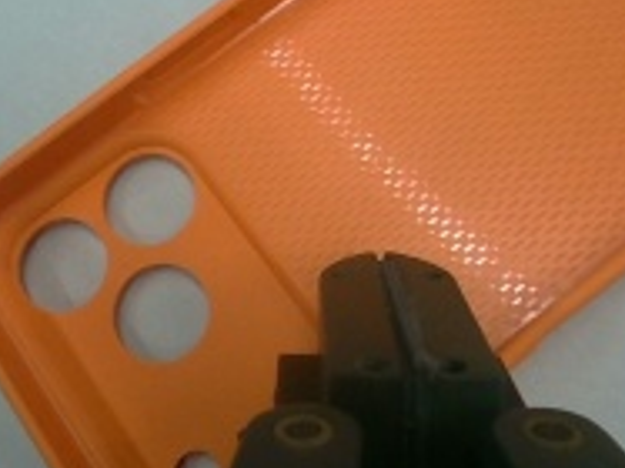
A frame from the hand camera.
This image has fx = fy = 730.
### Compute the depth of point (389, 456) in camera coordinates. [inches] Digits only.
3.0

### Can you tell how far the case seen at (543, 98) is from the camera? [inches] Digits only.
4.8

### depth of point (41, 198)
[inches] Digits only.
5.1

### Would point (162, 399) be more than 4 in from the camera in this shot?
yes

